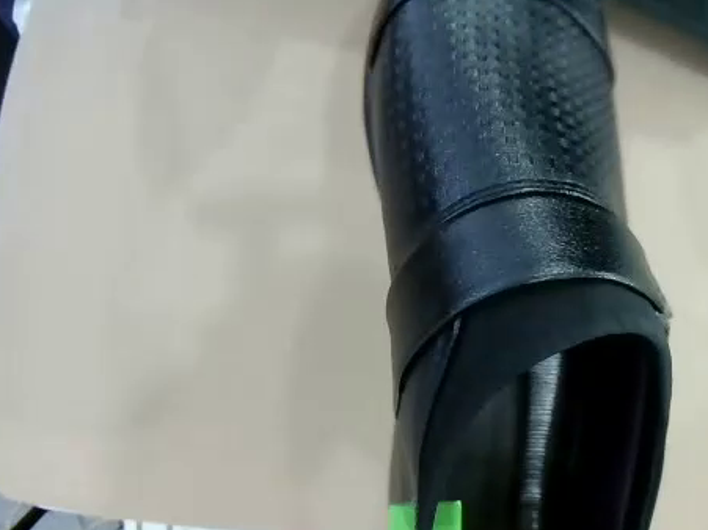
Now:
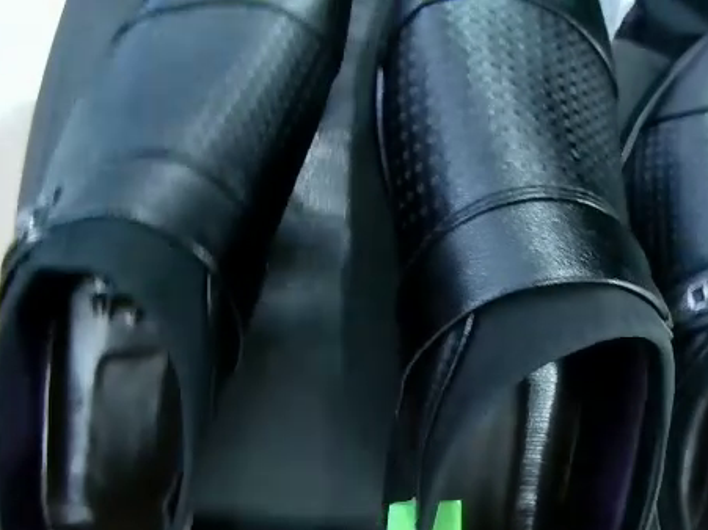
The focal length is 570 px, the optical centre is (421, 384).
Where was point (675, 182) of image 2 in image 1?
out of view
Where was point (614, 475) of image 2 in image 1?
moved
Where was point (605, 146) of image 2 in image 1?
moved
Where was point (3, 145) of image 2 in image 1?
out of view
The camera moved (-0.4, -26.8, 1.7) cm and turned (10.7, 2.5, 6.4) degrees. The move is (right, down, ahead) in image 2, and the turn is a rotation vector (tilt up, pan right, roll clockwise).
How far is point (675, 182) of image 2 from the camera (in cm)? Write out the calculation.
In image 1: out of view, so can't triangulate
Depth ≈ 20.9 cm
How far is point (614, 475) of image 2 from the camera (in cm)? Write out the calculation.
In image 1: it moved, so can't triangulate
Depth ≈ 15.1 cm
